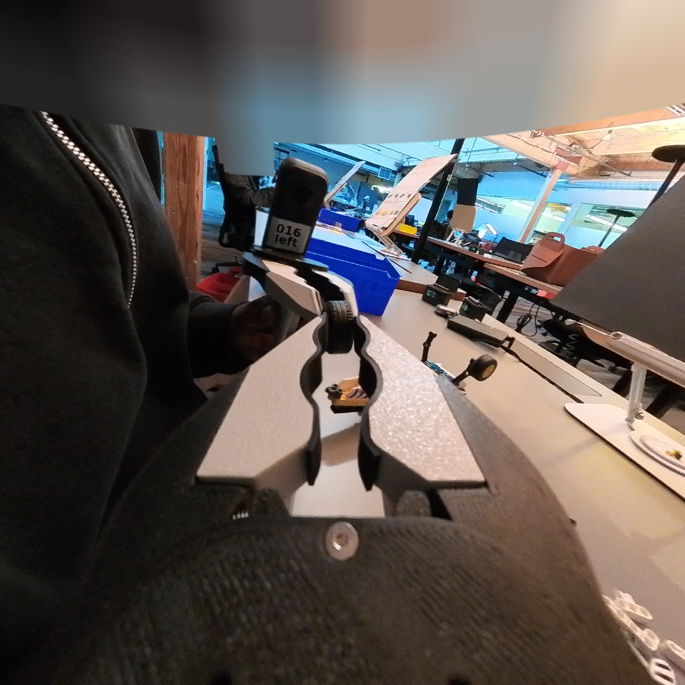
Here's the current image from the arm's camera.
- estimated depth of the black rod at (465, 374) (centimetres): 33.7
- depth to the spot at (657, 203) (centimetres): 47.2
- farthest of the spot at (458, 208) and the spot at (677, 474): spot at (458, 208)
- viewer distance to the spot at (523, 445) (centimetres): 36.9
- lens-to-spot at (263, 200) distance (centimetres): 217.0
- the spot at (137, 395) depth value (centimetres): 16.8
